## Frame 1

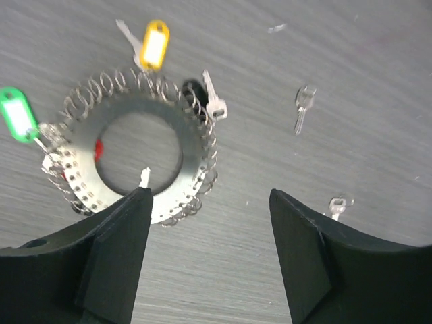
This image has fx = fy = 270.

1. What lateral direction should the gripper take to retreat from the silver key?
Left
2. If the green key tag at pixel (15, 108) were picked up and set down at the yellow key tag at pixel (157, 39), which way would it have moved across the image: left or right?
Right
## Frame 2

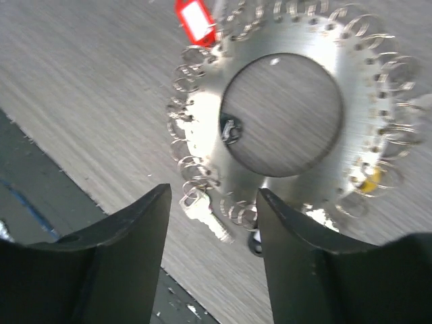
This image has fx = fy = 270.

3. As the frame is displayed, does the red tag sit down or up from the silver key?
Up
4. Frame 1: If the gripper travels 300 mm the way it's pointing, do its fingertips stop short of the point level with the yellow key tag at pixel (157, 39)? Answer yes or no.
No
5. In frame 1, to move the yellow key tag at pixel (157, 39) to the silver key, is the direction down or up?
Down
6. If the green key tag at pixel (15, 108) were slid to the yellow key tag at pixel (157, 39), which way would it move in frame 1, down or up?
Up
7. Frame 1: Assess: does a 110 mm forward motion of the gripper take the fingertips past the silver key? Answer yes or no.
No
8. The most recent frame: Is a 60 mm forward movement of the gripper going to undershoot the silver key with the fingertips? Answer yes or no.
No
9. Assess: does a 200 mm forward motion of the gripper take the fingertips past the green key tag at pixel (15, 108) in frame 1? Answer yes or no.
Yes
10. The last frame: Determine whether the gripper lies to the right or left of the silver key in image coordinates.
Right
